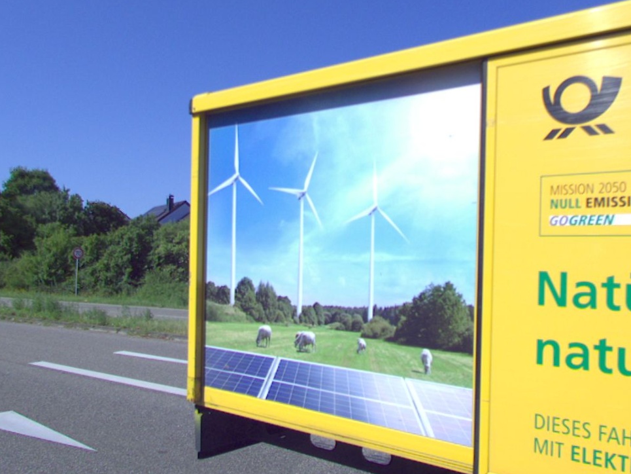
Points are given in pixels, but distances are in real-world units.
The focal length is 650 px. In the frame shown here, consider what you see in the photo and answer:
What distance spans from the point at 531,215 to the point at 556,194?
0.10m

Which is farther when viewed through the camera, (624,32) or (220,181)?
(220,181)

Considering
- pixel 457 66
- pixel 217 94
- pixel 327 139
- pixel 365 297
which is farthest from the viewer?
pixel 217 94

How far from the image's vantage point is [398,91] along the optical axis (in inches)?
99.0

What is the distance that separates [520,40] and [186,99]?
1.64 metres

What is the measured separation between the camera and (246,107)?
3.02m

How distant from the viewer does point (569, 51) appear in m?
2.07

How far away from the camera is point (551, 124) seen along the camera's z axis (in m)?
2.10

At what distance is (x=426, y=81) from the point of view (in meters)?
2.37

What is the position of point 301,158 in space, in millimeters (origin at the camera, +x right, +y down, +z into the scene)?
(-67, -323, 2808)

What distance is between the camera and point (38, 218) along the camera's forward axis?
64.1m

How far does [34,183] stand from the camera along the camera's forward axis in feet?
225

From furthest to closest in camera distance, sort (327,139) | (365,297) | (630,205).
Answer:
1. (327,139)
2. (365,297)
3. (630,205)

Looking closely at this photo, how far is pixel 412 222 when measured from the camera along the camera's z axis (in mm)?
2416

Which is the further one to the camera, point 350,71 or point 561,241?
point 350,71

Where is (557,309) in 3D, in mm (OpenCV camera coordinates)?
(753, 222, 2080)

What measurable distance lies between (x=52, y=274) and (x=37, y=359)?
34.0 m

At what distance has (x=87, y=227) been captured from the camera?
66.2 meters

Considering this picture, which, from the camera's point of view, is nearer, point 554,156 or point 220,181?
point 554,156

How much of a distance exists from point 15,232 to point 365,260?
201ft

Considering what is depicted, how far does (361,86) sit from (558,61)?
0.79 m

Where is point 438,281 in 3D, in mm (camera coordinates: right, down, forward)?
(431, 154, 2328)

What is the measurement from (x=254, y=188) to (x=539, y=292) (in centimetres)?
136
